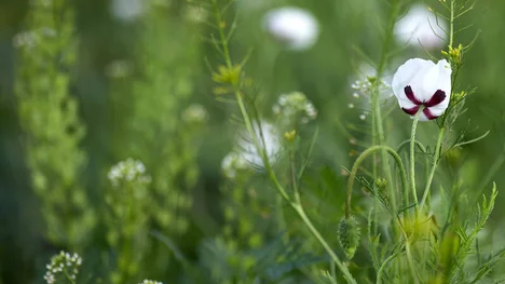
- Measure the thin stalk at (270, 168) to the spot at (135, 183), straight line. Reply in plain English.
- Around 15.1 centimeters, point to point.
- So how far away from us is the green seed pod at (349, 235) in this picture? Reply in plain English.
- Close to 57.4 centimeters.
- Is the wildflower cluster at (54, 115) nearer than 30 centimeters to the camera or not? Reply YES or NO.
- NO
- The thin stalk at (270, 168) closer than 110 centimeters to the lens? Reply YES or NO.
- YES
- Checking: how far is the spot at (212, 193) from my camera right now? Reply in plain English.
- Roughly 108.3 centimeters from the viewpoint.
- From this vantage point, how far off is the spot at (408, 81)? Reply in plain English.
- Approximately 57.2 centimeters.
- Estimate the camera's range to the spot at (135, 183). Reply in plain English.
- I'd say 72.3 centimeters.
